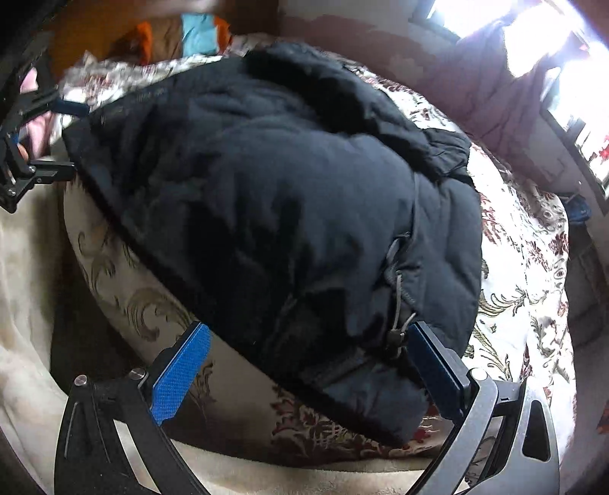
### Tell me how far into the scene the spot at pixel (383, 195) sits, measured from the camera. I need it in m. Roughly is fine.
0.17

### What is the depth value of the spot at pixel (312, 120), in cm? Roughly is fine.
26

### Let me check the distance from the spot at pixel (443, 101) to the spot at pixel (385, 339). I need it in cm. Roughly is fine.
138

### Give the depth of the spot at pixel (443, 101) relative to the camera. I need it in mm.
904

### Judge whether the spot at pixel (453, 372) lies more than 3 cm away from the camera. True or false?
true

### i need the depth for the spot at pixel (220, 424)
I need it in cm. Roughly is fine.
15

